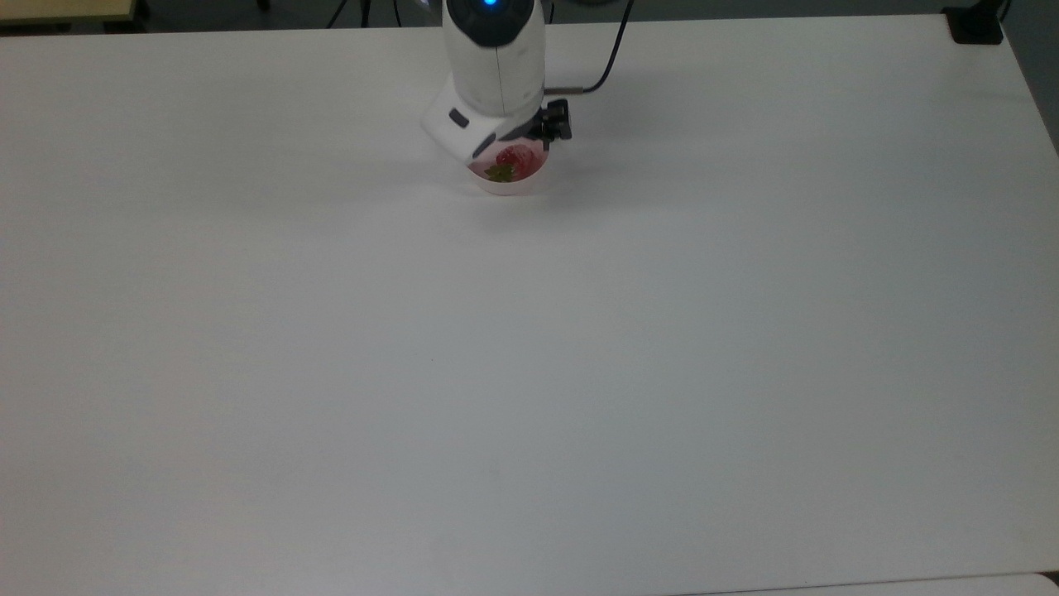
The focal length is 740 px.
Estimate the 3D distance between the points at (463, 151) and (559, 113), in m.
0.152
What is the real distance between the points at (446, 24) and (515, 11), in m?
0.059
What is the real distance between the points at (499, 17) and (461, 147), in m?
0.163
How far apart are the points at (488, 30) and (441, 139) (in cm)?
16.0
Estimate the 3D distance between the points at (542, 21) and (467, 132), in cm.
14.4
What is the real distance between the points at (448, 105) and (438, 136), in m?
0.031
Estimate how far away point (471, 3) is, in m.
0.568
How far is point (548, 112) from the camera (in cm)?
81.2
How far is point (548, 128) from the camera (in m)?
0.863
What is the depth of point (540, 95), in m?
0.720
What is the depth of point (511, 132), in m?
0.772
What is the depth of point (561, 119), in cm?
80.8
